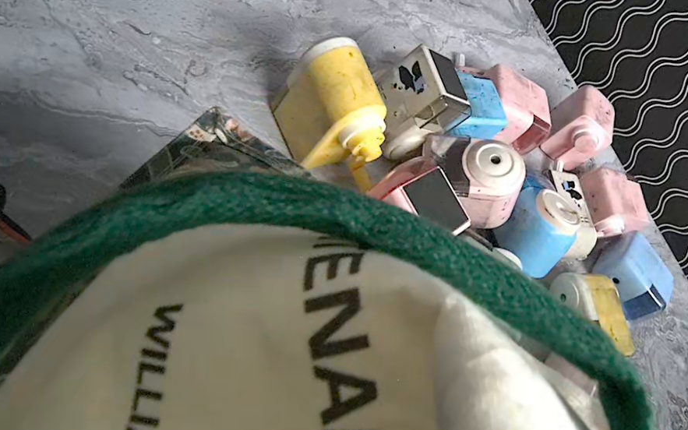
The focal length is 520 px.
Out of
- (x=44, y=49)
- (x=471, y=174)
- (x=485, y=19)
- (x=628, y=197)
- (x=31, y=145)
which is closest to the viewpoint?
(x=31, y=145)

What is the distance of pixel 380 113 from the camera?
0.392 meters

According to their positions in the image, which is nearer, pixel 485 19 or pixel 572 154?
pixel 572 154

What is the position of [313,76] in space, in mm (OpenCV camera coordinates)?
(-17, -94, 393)

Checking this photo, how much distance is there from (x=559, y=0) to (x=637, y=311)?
0.506m

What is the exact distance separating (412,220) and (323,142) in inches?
11.60

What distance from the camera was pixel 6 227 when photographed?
1.055 feet

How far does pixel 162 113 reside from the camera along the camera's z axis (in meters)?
0.401

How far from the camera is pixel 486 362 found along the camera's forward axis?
85 millimetres

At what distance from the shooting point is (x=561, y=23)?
2.623ft

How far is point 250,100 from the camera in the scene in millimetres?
439

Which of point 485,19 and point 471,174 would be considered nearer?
point 471,174

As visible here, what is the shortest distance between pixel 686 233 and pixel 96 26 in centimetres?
75.7

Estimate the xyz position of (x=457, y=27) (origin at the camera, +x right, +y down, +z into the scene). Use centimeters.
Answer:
(14.4, -21.9, 63.4)

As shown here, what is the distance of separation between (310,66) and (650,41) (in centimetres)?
57.0

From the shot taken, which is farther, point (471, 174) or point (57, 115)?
point (471, 174)

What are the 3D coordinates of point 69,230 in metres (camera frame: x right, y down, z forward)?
(-0.061, 0.003, 0.143)

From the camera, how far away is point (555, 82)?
0.708 meters

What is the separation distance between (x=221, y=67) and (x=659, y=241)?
2.008 ft

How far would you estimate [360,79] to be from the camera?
0.389 metres

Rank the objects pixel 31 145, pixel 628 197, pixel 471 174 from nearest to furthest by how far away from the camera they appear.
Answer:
pixel 31 145
pixel 471 174
pixel 628 197

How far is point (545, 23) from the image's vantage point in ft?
2.717

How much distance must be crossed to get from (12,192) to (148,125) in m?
0.084
